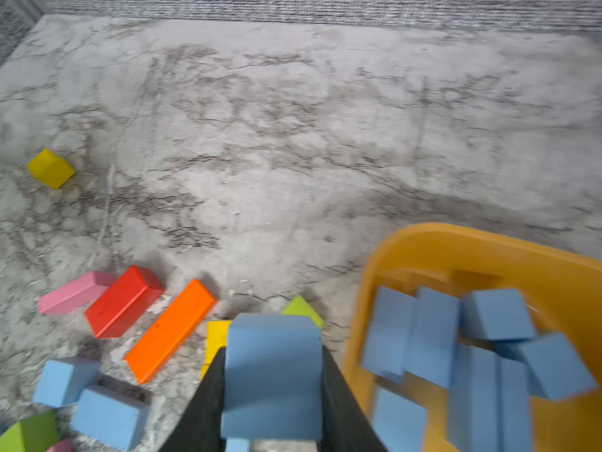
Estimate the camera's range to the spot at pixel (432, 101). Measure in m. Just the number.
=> 0.300
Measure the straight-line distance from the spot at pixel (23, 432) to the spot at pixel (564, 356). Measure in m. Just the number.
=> 0.404
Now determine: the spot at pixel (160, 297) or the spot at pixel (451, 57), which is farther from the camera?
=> spot at pixel (451, 57)
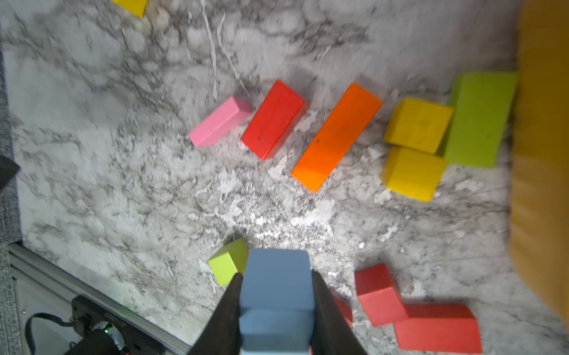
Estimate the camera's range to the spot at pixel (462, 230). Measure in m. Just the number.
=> 0.165
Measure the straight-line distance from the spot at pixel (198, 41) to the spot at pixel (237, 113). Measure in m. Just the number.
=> 0.100
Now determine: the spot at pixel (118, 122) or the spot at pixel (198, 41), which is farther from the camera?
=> spot at pixel (118, 122)
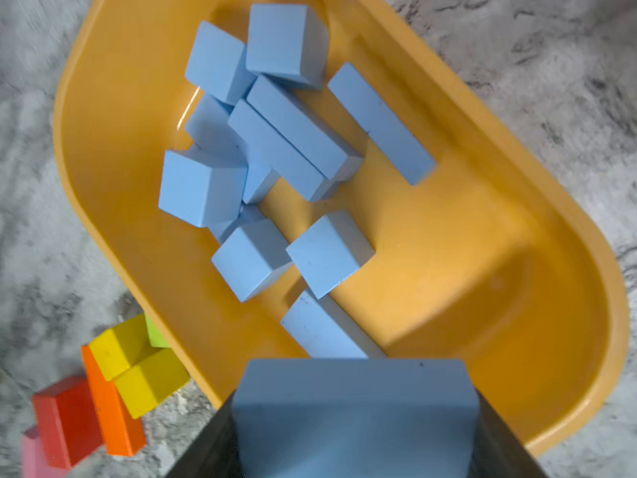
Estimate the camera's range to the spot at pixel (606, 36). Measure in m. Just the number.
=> 0.126
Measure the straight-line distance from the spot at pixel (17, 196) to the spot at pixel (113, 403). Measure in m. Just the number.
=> 0.195
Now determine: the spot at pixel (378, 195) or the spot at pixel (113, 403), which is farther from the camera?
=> spot at pixel (113, 403)
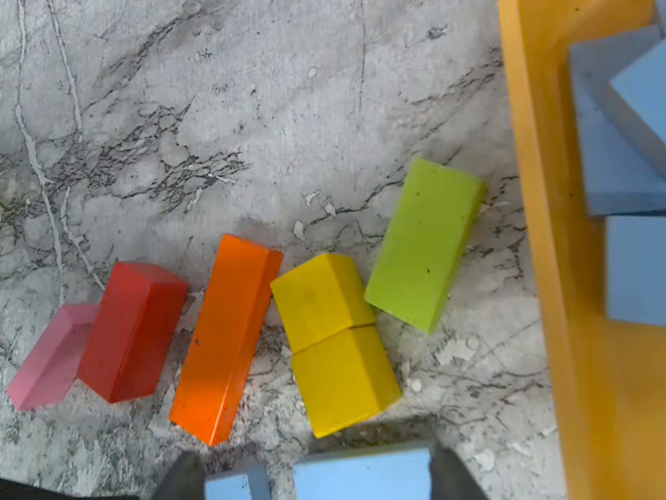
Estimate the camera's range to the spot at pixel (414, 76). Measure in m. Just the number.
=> 0.227
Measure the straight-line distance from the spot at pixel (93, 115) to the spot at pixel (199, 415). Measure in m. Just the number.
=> 0.200
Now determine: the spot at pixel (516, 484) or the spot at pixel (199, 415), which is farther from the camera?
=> spot at pixel (199, 415)
